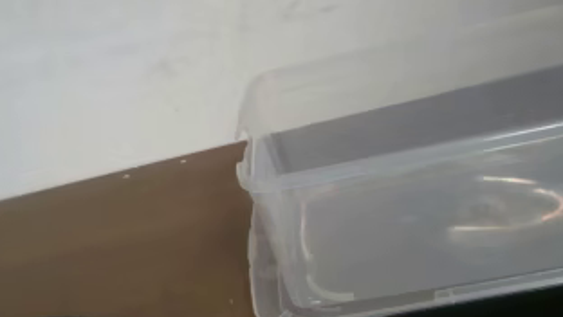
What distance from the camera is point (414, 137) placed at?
1.612 ft

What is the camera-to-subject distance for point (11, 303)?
1.464 feet

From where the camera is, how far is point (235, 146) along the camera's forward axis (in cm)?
61.8

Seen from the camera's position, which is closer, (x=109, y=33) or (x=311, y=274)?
(x=311, y=274)

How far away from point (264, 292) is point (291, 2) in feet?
1.011

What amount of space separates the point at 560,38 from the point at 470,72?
71mm

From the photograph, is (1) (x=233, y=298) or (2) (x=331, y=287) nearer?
(2) (x=331, y=287)

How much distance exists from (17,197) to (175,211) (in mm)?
226

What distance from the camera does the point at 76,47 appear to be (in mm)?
575

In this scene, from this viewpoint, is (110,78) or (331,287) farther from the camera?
(110,78)

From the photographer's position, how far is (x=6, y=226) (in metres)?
0.578

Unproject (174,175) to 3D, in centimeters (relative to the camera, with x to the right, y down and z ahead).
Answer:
(-11.0, 1.8, 59.2)

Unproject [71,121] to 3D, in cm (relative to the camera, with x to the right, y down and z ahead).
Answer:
(-22.1, -3.8, 60.6)

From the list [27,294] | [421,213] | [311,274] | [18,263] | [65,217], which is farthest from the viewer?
[65,217]

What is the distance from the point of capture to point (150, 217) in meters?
0.526

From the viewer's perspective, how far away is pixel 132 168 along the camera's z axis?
2.070ft

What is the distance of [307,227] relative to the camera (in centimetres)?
32.4

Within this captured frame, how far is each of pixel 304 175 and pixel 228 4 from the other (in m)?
0.315

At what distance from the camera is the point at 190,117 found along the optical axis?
0.616m

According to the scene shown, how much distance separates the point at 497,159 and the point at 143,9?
1.276 feet

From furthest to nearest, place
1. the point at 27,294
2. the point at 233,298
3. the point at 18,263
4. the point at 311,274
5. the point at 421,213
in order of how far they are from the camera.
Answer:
1. the point at 18,263
2. the point at 27,294
3. the point at 233,298
4. the point at 311,274
5. the point at 421,213

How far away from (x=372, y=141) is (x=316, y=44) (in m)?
0.153

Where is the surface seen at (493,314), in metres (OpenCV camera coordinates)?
(0.100, 0.074, 0.278)
